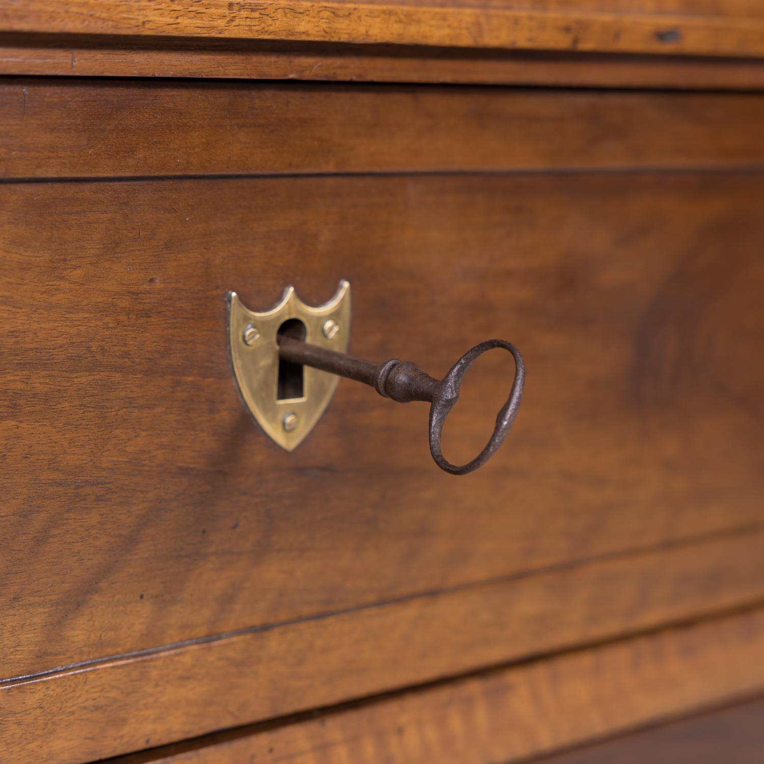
* **distance camera to the shield-shaped keyhole plate near x=265, y=361:** 345 mm
* **farther one between the keyhole near x=289, y=368 and the surface at x=38, y=98:** The keyhole near x=289, y=368
* **the oval key ring near x=452, y=397 observed depth:** 300 mm
* **distance from camera to the surface at x=730, y=318:** 412 mm
